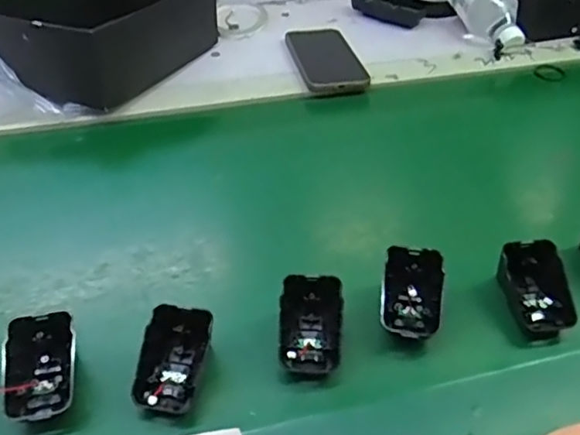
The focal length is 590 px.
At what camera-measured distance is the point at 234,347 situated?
0.44 m

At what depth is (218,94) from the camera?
2.277 ft

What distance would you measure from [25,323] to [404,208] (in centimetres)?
80.7

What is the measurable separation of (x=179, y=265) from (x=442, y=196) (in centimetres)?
69.9

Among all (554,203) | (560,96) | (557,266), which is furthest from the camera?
(554,203)

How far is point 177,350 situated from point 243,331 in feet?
0.19

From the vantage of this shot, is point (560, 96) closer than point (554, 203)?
Yes

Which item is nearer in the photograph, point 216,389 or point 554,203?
point 216,389

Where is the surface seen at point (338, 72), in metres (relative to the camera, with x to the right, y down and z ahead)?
(0.059, -0.176, 0.715)

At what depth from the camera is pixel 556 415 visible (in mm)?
384

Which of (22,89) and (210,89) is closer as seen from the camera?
(22,89)

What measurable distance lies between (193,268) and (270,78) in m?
0.32

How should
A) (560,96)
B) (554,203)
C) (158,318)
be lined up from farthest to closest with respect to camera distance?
(554,203)
(560,96)
(158,318)

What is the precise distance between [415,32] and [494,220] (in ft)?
1.32

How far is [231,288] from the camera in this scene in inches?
18.81

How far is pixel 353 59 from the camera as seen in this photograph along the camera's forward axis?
2.409 ft

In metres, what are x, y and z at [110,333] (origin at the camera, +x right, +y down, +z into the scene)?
(-0.134, 0.086, 0.440)

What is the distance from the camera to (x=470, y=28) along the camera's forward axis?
799 millimetres

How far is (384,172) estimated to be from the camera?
1053mm

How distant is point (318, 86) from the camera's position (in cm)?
68.8

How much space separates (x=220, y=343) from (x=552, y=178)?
73.4cm

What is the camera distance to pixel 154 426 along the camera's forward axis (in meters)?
0.39

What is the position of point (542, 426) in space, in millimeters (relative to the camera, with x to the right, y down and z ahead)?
(161, 134, 377)
